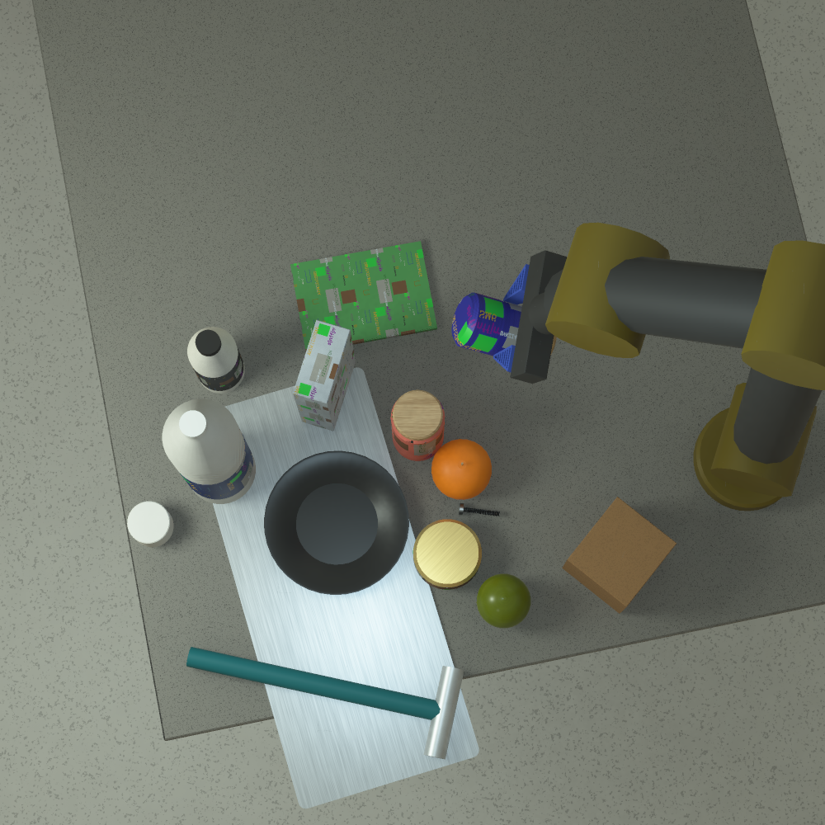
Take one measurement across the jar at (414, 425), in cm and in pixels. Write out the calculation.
Real span ~ 6.3 cm
Edges: (391, 425), (444, 425)
Span in pixels = 444 - 391 = 53 px
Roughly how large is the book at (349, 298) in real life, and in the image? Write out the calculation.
Real span ~ 17.0 cm
Edges: (298, 308), (428, 285)
Span in pixels = sqrt((428 - 298)**2 + (308 - 285)**2) = 132 px
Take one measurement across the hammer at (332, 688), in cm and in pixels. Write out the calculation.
Real span ~ 33.3 cm
Edges: (187, 658), (453, 714)
Span in pixels = sqrt((453 - 187)**2 + (714 - 658)**2) = 272 px
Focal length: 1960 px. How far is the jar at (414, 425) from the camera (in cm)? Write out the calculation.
Distance from the camera = focal length * real span / span in pixels = 1960 * 6.3 / 53 = 233.0 cm
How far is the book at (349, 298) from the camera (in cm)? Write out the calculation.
Distance from the camera = focal length * real span / span in pixels = 1960 * 17.0 / 132 = 252.4 cm
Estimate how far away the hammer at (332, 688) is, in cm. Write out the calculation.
Distance from the camera = focal length * real span / span in pixels = 1960 * 33.3 / 272 = 240.0 cm
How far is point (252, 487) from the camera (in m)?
2.465
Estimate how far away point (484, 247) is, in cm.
252.7
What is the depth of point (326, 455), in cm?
245.6
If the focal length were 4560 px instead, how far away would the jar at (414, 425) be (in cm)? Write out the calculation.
Distance from the camera = focal length * real span / span in pixels = 4560 * 6.3 / 53 = 542.0 cm
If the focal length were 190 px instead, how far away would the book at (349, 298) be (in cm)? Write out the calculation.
Distance from the camera = focal length * real span / span in pixels = 190 * 17.0 / 132 = 24.5 cm
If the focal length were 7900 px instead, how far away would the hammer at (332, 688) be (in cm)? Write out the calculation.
Distance from the camera = focal length * real span / span in pixels = 7900 * 33.3 / 272 = 967.2 cm
